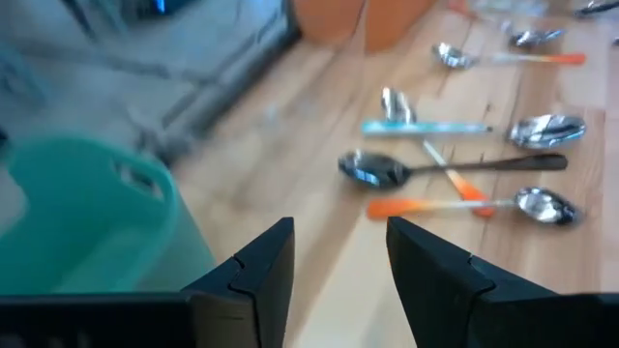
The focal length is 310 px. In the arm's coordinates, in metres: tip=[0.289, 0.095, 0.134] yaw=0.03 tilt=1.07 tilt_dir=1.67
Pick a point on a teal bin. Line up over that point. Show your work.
Teal bin: pixel (103, 237)
Where the gripper would land: (353, 339)
Offset right in the image ≈ -0.232 m
Offset up in the image ≈ 0.096 m
Image right, in the arm's axes = (cos(yaw), sin(yaw)) = (cos(0.03), sin(0.03)) = (1.000, 0.030)
Image up, in the arm's axes = (-sin(yaw), cos(yaw)) = (-0.030, 1.000)
Move = offset right * image right + offset up * image up = -0.232 * (1.000, 0.030) + 0.096 * (-0.030, 1.000) = (-0.235, 0.089) m
New position = tip + move = (0.289, 0.095) + (-0.235, 0.089) = (0.054, 0.184) m
Length of the move = sqrt((-0.235)^2 + 0.089^2) = 0.251 m
Already lined up (within 0.02 m)? 0.251 >= 0.02, so no
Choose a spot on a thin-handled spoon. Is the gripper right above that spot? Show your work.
Thin-handled spoon: pixel (398, 110)
Where the gripper would land: (353, 339)
Offset right in the image ≈ 0.067 m
Offset up in the image ≈ 0.215 m
Image right, in the arm's axes = (cos(yaw), sin(yaw)) = (cos(0.03), sin(0.03)) = (1.000, 0.030)
Image up, in the arm's axes = (-sin(yaw), cos(yaw)) = (-0.030, 1.000)
Move = offset right * image right + offset up * image up = 0.067 * (1.000, 0.030) + 0.215 * (-0.030, 1.000) = (0.061, 0.217) m
New position = tip + move = (0.289, 0.095) + (0.061, 0.217) = (0.350, 0.312) m
Length of the move = sqrt(0.061^2 + 0.217^2) = 0.225 m
Lined up (within 0.02 m)? 0.225 >= 0.02, so no
